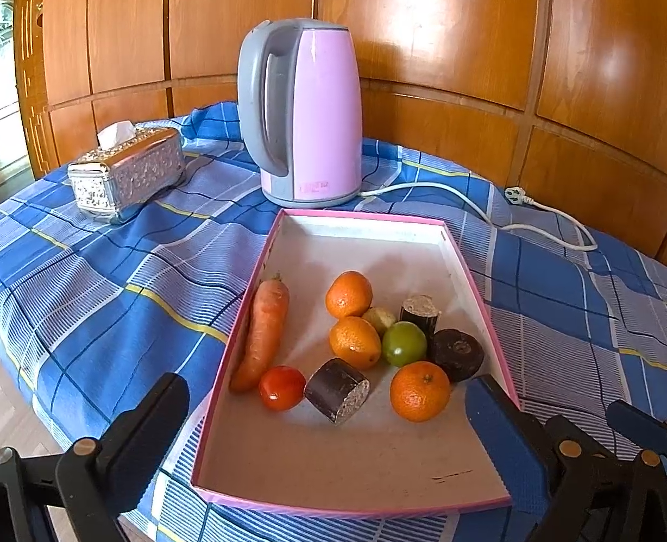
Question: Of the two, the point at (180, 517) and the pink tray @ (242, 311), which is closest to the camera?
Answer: point at (180, 517)

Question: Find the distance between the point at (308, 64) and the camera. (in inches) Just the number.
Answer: 12.5

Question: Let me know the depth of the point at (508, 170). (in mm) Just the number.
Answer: 502

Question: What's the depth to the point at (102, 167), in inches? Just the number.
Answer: 13.6

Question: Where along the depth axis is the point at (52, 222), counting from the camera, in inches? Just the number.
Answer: 15.9

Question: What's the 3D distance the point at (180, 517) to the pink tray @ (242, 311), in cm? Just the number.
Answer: 14.9

